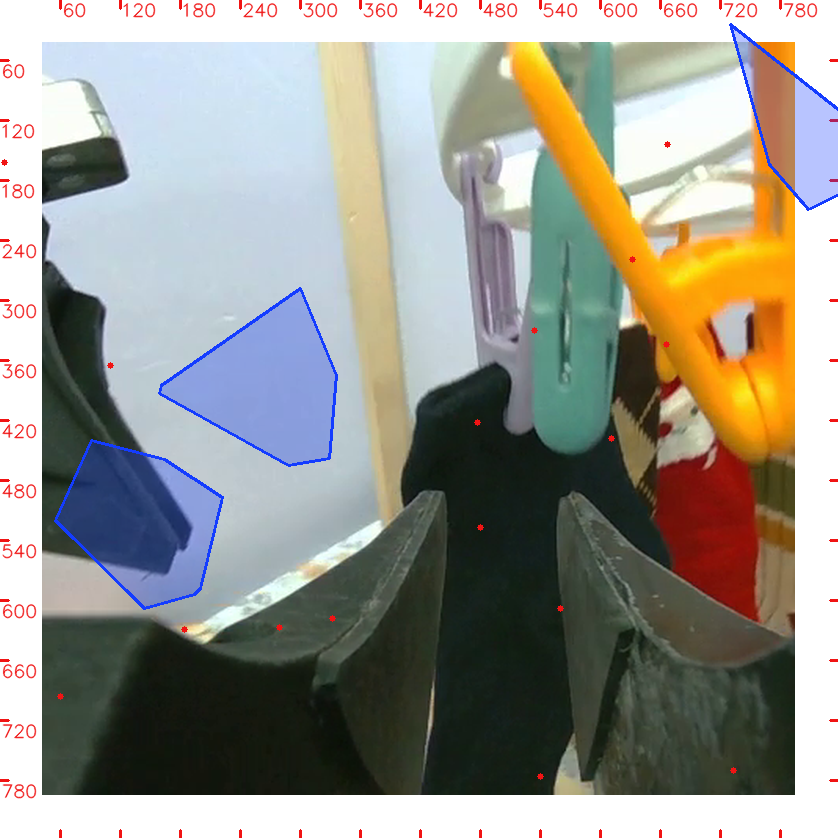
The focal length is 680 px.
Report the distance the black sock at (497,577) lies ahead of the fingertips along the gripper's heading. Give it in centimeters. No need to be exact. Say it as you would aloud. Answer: two centimetres
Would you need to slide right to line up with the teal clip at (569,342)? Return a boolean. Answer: true
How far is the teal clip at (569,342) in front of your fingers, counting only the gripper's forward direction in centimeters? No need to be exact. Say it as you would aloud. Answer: two centimetres
